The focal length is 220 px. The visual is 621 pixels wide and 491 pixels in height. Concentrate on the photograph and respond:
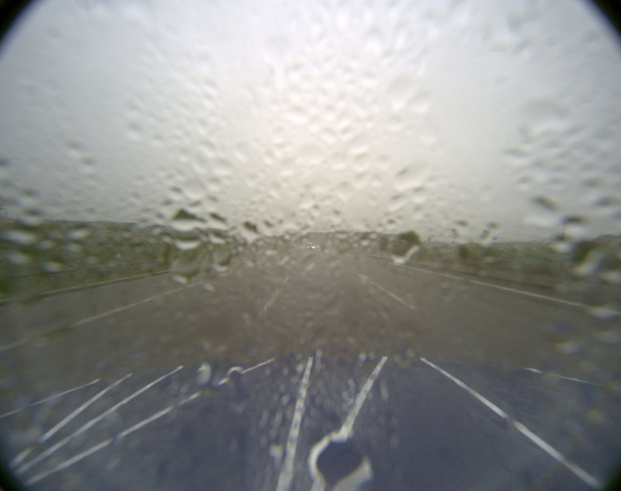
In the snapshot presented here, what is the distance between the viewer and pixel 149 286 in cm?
1022

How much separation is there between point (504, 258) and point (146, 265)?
20.3 metres

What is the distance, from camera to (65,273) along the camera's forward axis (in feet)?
32.8

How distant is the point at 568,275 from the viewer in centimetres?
622

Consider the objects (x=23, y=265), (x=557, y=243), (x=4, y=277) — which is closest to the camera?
(x=4, y=277)

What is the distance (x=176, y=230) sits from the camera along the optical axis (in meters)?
31.1

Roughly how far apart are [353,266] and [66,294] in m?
14.3

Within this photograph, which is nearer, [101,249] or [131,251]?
[101,249]

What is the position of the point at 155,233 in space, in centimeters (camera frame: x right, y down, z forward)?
(-2137, -191, 2982)

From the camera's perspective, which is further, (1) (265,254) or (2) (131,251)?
(1) (265,254)

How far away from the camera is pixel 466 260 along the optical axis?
1033 centimetres

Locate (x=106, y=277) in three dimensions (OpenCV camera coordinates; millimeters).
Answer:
(-11689, 1677, 12424)

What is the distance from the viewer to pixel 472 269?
9.94m

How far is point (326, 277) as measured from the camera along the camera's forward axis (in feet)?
36.0

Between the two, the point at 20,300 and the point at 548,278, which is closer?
the point at 548,278

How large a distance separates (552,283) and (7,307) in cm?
1692

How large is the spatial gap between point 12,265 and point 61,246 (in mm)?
3856

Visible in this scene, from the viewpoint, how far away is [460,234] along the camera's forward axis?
47.3m

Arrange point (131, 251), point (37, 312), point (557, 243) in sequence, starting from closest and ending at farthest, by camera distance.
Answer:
1. point (37, 312)
2. point (131, 251)
3. point (557, 243)

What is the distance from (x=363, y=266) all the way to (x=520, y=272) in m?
8.51

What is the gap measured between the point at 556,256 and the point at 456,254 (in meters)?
4.45

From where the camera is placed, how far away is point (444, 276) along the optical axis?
10.2 meters

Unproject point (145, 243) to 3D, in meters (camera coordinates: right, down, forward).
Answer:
(-16.67, -0.41, 21.87)
